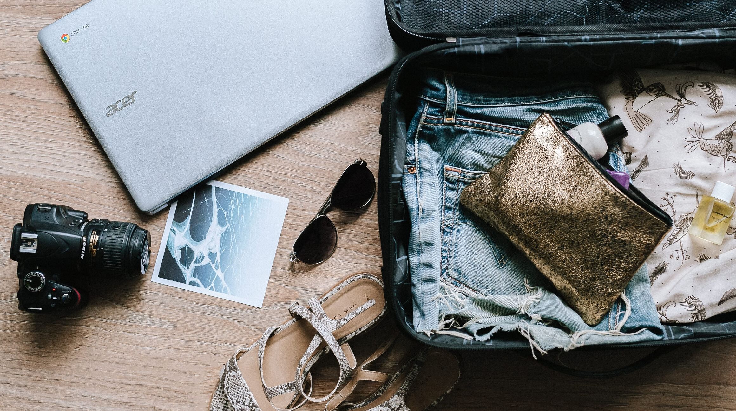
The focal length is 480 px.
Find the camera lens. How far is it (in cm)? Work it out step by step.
Location: (117, 247)
Opposite edges: (84, 236), (149, 259)
Span in the image = sqrt((149 - 84)^2 + (259 - 236)^2) = 69 px
Actual span ≈ 7.5 cm
Depth = focal length * actual span / span in the image = 480 * 7.5 / 69 = 52.2 cm
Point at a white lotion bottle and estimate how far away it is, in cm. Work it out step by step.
Location: (598, 135)
Opposite edges: (573, 139), (626, 130)
Span in the image = sqrt((626 - 573)^2 + (139 - 130)^2) = 54 px
Actual span ≈ 5.7 cm
Depth = focal length * actual span / span in the image = 480 * 5.7 / 54 = 50.7 cm
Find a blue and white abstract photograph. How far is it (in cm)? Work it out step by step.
Location: (221, 241)
Opposite edges: (152, 280), (287, 205)
Span in the image = sqrt((287 - 152)^2 + (280 - 205)^2) = 154 px
Actual span ≈ 18.8 cm
Depth = focal length * actual span / span in the image = 480 * 18.8 / 154 = 58.6 cm
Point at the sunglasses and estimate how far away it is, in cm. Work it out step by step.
Location: (321, 224)
Opposite edges: (298, 262), (367, 163)
Span in the image = sqrt((367 - 298)^2 + (262 - 163)^2) = 121 px
Actual span ≈ 14.5 cm
Depth = focal length * actual span / span in the image = 480 * 14.5 / 121 = 57.5 cm
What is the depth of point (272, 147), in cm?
58.8
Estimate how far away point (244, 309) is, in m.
0.58
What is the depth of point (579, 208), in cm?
48.4
